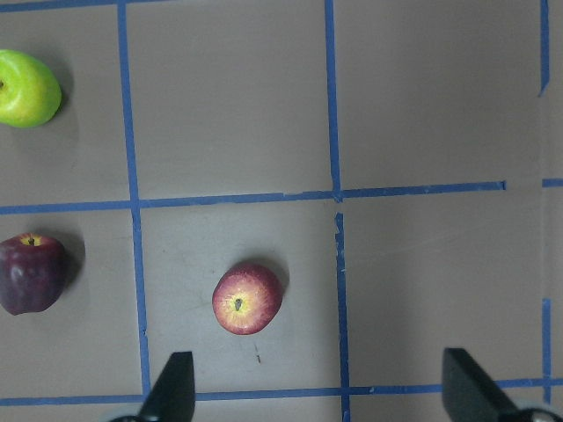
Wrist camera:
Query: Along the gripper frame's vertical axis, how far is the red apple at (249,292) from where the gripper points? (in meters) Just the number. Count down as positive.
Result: 0.056
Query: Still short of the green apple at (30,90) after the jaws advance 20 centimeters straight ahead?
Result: yep
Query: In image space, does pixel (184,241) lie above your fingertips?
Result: yep
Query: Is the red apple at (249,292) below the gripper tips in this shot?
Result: nope
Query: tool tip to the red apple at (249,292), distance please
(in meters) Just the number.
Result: 0.271
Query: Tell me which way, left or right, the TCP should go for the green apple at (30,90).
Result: left
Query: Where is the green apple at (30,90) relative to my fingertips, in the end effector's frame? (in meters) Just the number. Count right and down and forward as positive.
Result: (-0.284, -0.156, 0.289)
